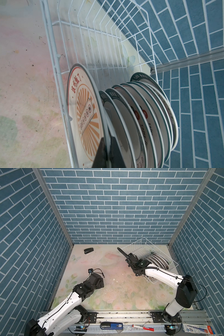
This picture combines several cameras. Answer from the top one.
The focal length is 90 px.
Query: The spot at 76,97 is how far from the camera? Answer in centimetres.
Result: Approximately 16.4 centimetres.
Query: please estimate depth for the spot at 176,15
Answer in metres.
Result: About 0.376 metres.
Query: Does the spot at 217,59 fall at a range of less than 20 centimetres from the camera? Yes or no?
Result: no
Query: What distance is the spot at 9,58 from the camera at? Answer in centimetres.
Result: Somewhere near 16.9 centimetres.
